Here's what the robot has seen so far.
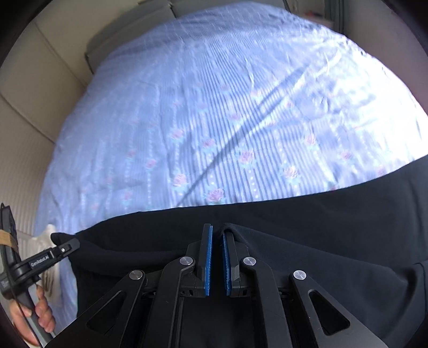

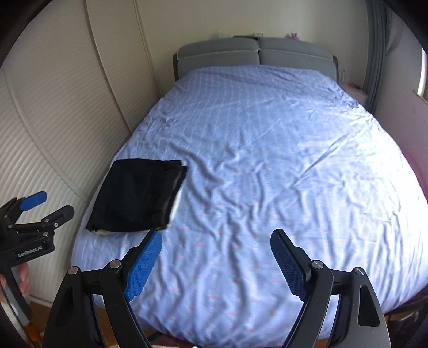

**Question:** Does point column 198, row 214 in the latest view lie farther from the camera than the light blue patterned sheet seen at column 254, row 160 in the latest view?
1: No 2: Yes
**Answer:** 1: No

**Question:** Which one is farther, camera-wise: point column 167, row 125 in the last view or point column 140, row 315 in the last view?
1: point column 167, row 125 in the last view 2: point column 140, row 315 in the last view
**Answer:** 1: point column 167, row 125 in the last view

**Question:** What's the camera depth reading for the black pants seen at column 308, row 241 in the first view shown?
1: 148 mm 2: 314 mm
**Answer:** 1: 148 mm

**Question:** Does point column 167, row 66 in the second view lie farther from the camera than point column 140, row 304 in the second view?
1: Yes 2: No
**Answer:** 1: Yes

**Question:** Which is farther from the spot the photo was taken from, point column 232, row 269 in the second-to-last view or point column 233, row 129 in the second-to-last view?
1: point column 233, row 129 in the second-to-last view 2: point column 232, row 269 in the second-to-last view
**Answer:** 1: point column 233, row 129 in the second-to-last view

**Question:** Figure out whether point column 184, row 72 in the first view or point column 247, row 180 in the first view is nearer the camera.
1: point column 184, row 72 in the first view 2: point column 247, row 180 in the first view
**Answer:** 2: point column 247, row 180 in the first view

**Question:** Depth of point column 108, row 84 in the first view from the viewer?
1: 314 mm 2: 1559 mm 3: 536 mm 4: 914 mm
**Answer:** 3: 536 mm

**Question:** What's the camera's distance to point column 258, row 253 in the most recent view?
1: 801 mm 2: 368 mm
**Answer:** 2: 368 mm

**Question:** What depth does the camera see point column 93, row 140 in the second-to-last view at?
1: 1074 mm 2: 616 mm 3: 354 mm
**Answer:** 3: 354 mm

